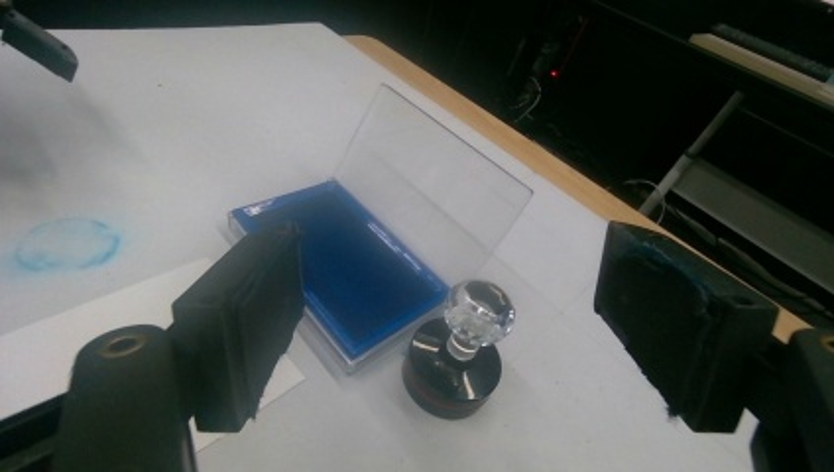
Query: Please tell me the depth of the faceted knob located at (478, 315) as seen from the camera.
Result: The depth is 19.5 cm.
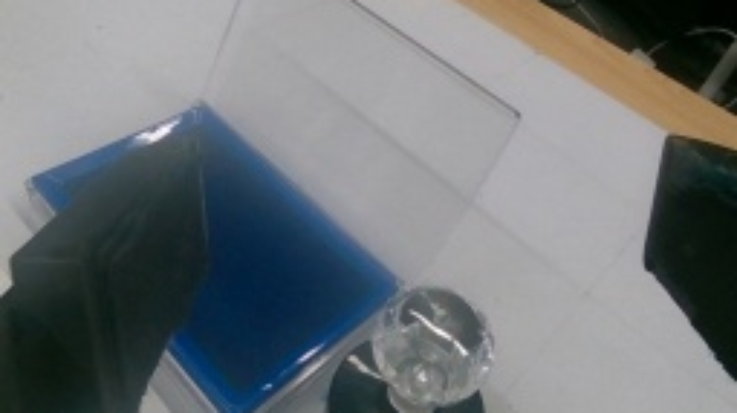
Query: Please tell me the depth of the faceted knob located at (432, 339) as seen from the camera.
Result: The depth is 16.7 cm.
